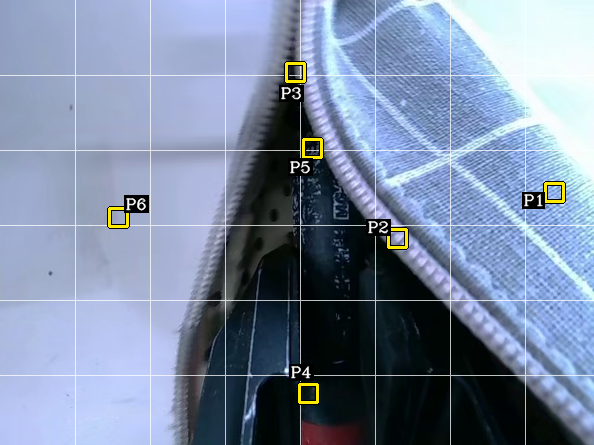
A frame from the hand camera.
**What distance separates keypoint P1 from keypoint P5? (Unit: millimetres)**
51

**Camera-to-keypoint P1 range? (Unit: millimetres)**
74

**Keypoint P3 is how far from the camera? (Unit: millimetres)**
75

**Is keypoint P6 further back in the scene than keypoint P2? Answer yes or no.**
Yes.

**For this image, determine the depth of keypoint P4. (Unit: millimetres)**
82

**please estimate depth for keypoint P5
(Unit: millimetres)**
81

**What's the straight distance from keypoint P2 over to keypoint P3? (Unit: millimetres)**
40

